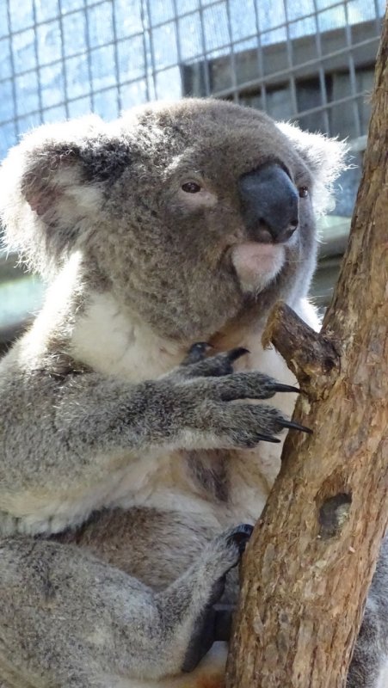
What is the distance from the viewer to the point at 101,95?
5.05 meters

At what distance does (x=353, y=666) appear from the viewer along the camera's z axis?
8.11 feet

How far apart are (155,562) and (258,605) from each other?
0.58 meters

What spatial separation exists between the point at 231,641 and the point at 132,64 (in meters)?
3.53

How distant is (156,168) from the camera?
8.89ft

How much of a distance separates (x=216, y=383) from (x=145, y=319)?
477 mm

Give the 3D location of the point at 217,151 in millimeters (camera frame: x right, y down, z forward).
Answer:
(60, -498, 2646)

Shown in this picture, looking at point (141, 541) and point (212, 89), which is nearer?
point (141, 541)

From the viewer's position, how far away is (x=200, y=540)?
2.60 meters

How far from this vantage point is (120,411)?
236cm

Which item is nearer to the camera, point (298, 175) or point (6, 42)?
point (298, 175)

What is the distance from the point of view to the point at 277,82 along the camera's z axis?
4980mm

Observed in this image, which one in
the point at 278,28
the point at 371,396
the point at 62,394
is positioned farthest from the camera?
the point at 278,28

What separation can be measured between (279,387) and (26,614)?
86 centimetres

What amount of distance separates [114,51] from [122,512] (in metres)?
3.04

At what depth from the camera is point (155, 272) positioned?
2645mm

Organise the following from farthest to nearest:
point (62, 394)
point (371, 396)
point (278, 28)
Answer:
point (278, 28)
point (62, 394)
point (371, 396)

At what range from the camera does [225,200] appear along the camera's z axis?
2.56 meters

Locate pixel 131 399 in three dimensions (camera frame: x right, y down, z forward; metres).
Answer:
(-0.14, 0.13, 2.36)

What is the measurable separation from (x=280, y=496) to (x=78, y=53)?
3658 mm

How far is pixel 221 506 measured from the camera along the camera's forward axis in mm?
2705

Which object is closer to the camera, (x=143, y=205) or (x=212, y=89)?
(x=143, y=205)

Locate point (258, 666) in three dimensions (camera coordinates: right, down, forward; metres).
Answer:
(0.13, 0.64, 2.04)
